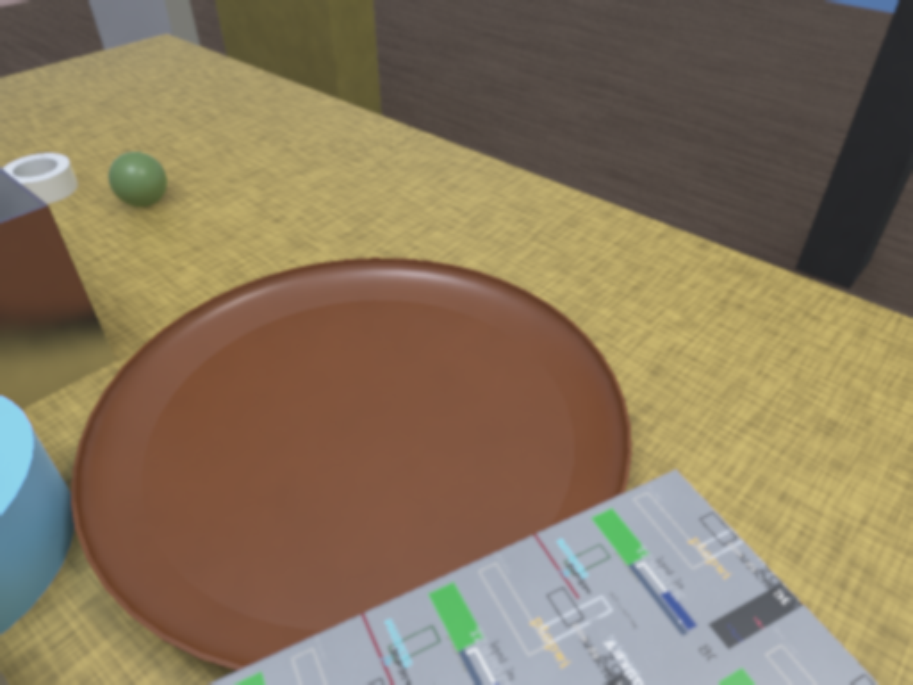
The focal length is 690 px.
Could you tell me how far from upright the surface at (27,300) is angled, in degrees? 0
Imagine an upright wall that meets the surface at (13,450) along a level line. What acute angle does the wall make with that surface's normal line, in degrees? 0
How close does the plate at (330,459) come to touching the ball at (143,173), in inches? 5.8
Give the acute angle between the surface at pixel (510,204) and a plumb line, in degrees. 90
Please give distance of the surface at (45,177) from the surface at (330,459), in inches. 14.0
